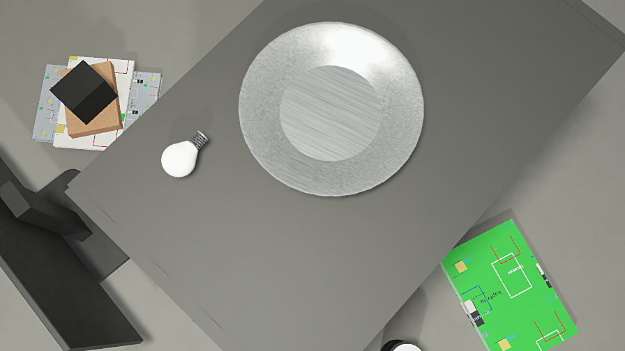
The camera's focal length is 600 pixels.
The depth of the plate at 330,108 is 57.2 cm.
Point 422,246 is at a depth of 54.6 cm.
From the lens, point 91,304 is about 89.3 cm away.
